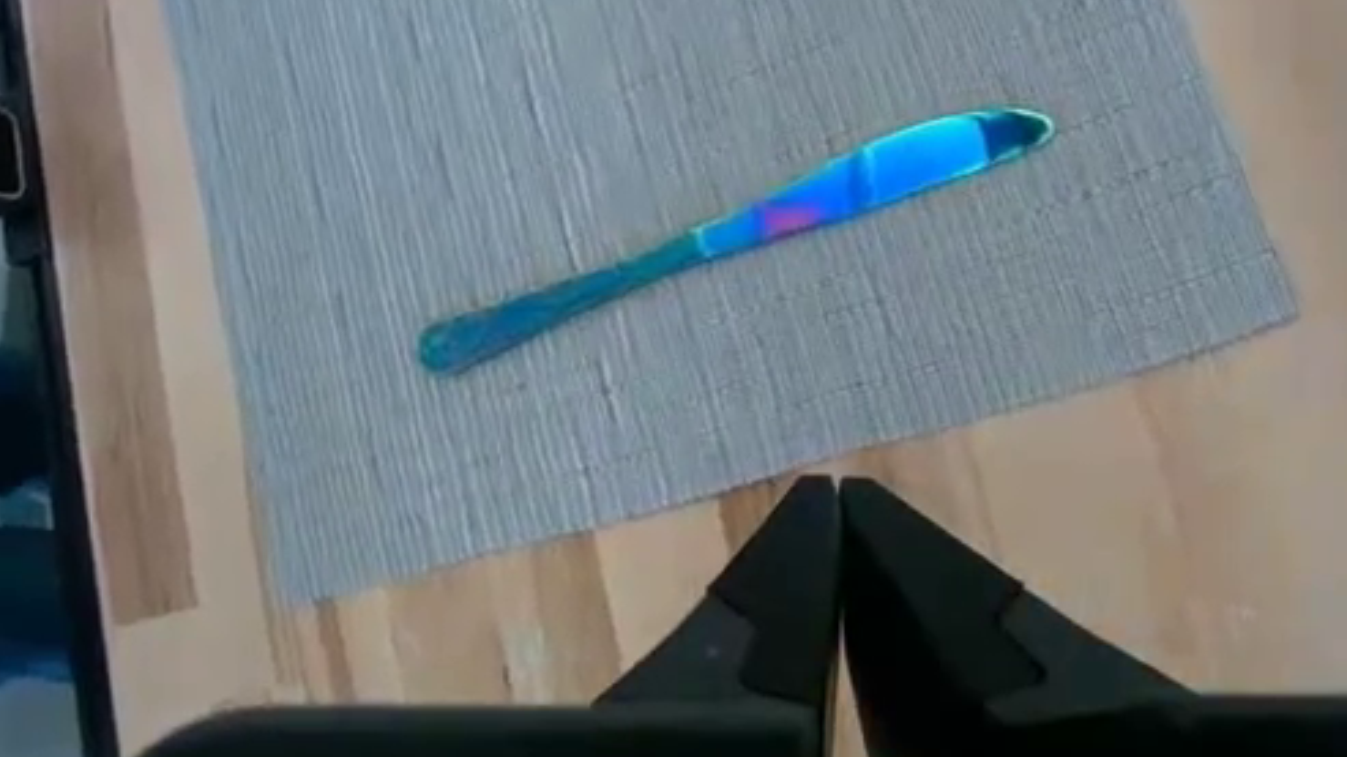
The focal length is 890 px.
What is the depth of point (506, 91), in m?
0.320
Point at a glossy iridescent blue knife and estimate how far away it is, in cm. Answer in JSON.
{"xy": [943, 148], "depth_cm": 27.5}
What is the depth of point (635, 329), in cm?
30.0
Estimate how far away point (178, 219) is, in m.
0.363
